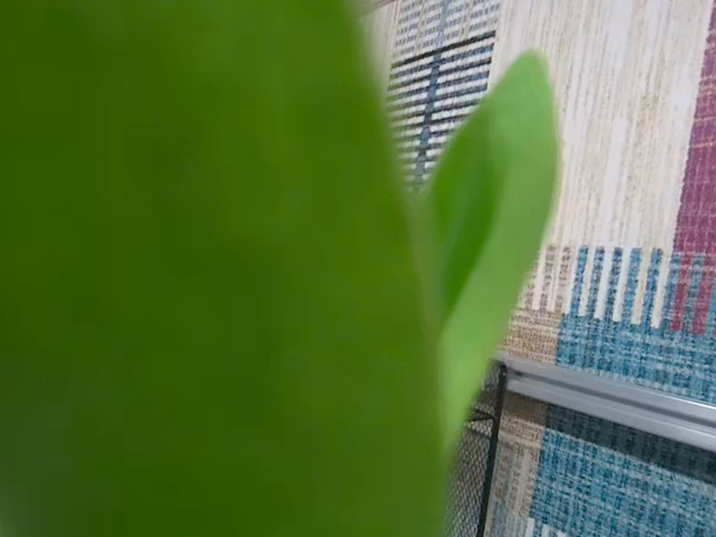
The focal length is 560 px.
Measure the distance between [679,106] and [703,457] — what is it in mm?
268

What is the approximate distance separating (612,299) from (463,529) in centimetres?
26.4

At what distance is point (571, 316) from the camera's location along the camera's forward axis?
0.578m

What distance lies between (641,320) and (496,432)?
154 millimetres

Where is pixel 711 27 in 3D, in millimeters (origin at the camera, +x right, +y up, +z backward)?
(273, 178, -529)

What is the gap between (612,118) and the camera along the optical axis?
57.5cm

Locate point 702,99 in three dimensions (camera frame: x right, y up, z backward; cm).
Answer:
(26.7, 12.5, -52.7)

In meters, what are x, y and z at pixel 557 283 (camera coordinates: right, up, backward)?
(0.184, -0.016, -0.591)

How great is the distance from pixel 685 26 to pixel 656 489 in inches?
14.21

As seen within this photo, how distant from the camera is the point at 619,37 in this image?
1.903 ft

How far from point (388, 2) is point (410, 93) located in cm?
14.7

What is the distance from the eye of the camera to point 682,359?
511mm

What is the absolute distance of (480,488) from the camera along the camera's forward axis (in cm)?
60.3

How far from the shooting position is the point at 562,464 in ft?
1.860

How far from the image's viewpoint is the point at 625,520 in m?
0.524

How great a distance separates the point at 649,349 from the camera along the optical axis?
52.9cm

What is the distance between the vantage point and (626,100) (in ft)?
1.864
